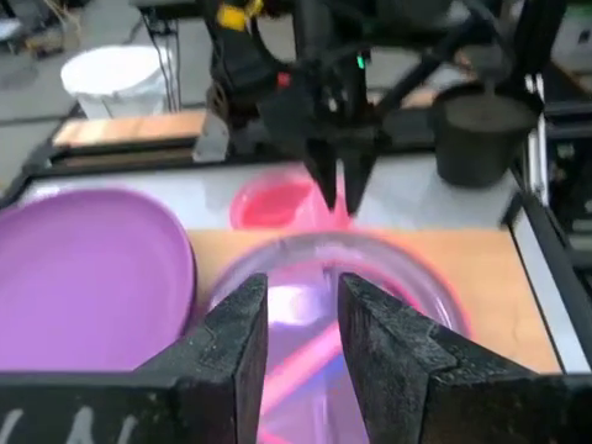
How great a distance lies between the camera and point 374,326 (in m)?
0.080

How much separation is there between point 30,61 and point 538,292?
417.0 cm

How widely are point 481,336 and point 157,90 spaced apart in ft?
4.623

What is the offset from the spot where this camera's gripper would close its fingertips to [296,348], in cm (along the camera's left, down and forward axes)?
(0.2, 5.5, 12.9)

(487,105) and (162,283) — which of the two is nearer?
(162,283)

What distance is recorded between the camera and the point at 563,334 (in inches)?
8.54

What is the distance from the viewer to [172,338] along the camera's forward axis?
8.38 inches

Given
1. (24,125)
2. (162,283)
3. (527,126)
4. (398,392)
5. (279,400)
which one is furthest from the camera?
(24,125)

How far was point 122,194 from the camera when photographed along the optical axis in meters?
0.283

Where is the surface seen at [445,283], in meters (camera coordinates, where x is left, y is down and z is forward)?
(-0.086, 0.036, 0.238)

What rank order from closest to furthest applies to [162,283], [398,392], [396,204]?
[398,392]
[162,283]
[396,204]

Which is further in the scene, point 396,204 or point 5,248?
point 396,204

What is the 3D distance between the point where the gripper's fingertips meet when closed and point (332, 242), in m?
0.164

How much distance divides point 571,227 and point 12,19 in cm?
471.4

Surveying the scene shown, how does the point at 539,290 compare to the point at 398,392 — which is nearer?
the point at 398,392

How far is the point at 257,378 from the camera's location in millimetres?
80

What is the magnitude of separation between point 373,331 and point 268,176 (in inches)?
19.89

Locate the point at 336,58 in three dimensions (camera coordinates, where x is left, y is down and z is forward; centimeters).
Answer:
(-3.1, -12.9, 32.0)

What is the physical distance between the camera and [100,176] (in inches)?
24.15

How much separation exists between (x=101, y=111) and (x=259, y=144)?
3.598 feet

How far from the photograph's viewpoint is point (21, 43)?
345.7 cm

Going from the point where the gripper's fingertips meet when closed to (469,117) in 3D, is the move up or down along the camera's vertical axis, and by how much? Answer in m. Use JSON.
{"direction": "up", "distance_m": 0.136}

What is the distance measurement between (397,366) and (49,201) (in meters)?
0.298

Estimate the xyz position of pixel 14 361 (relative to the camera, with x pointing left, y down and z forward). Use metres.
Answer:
(0.175, 0.087, 0.233)

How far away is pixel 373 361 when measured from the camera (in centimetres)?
8.1

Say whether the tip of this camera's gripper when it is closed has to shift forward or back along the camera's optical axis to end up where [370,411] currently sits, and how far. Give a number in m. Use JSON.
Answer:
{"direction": "back", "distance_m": 0.026}

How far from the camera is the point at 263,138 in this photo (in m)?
0.588
